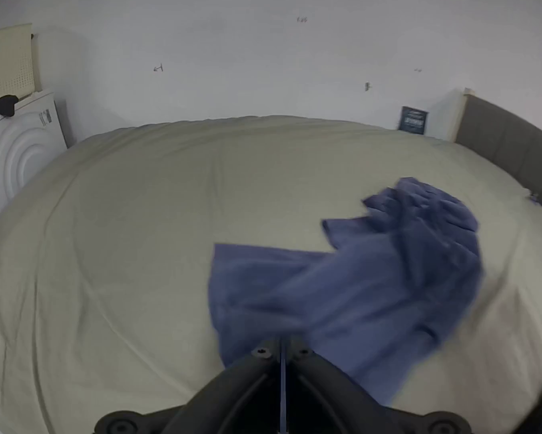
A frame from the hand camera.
Between pixel <441, 375> and pixel <183, 125>, the one closer to the camera is pixel <441, 375>.
Looking through the camera, pixel <465, 117> is about 854 mm away.
The distance from pixel <441, 375> to pixel <380, 107> is 1173 mm.
